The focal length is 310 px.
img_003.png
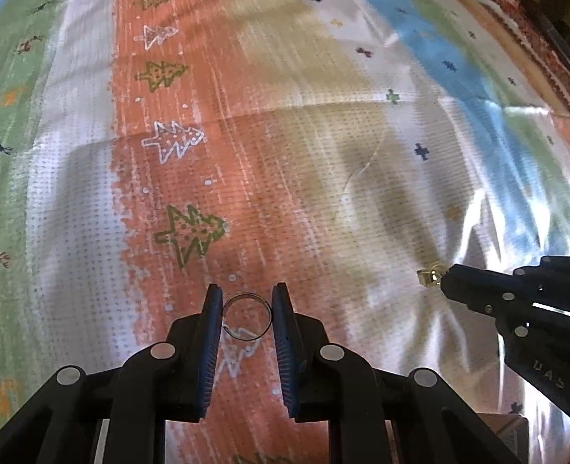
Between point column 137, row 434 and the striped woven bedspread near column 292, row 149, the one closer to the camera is point column 137, row 434.
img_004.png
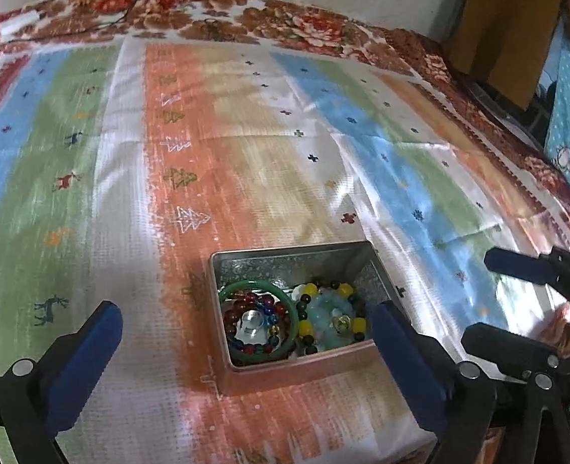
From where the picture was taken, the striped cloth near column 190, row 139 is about 395 millimetres away.
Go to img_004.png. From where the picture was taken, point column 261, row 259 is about 238 millimetres away.
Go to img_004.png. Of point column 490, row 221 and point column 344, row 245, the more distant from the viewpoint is point column 490, row 221.
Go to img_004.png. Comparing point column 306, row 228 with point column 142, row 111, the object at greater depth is point column 142, row 111.
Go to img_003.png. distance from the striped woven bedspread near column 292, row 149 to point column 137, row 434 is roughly 189 millimetres
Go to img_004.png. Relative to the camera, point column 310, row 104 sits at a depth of 551 millimetres.
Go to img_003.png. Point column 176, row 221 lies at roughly 172 millimetres from the camera.
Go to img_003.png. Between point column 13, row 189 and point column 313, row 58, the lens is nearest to point column 13, row 189.
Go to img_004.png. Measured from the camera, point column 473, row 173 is 595 millimetres away.
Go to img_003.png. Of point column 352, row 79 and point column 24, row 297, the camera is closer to point column 24, row 297.
